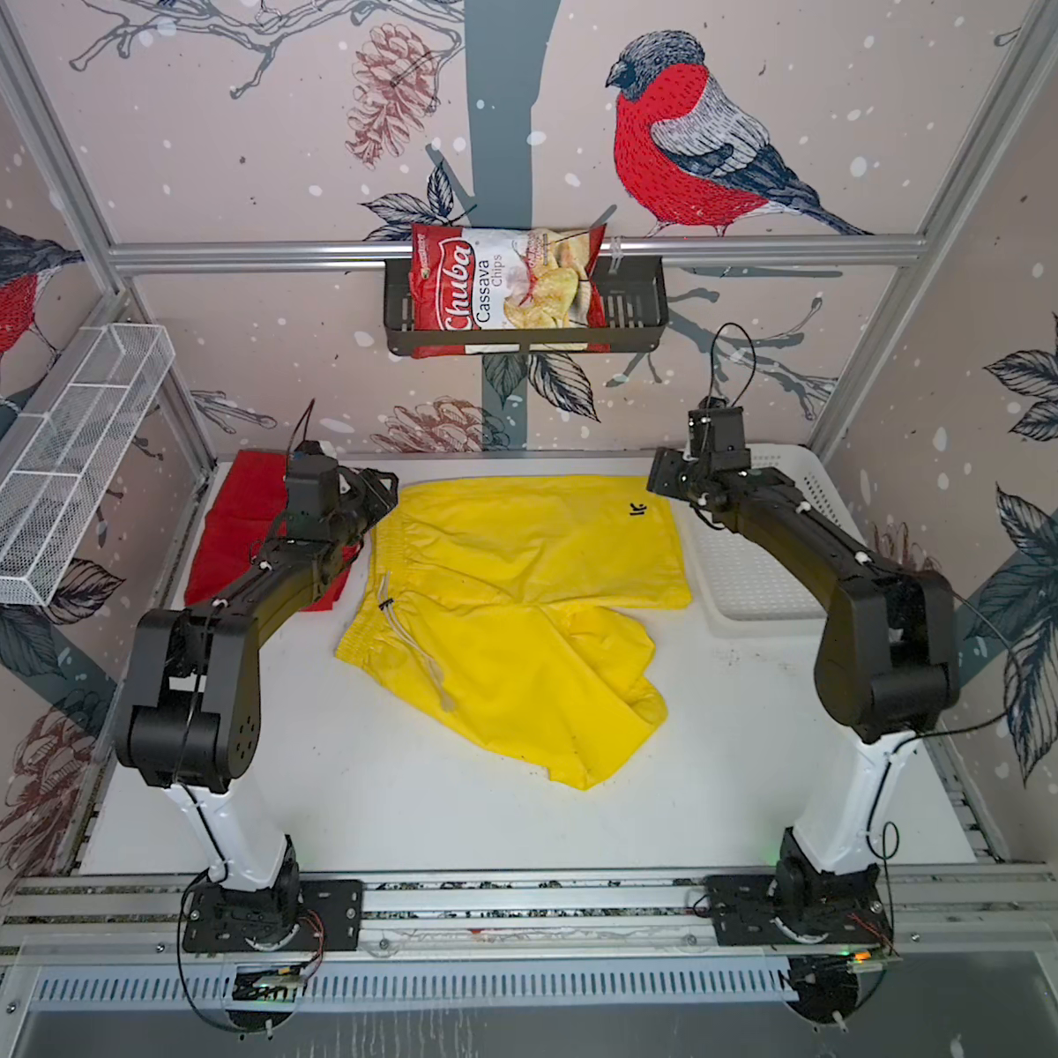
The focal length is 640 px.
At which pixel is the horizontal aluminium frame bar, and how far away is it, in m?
(756, 249), 0.960 m
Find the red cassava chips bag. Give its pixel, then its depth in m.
(465, 279), 0.907 m
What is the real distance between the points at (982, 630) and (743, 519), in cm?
45.8
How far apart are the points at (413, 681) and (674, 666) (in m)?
0.385
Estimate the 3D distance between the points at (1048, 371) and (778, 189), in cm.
42.0
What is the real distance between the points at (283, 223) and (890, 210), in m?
0.893
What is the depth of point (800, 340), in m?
1.114
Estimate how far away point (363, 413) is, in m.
1.222
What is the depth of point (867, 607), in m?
0.522
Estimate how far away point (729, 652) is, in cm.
97.0
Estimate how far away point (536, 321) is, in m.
0.914
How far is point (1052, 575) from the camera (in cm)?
76.0
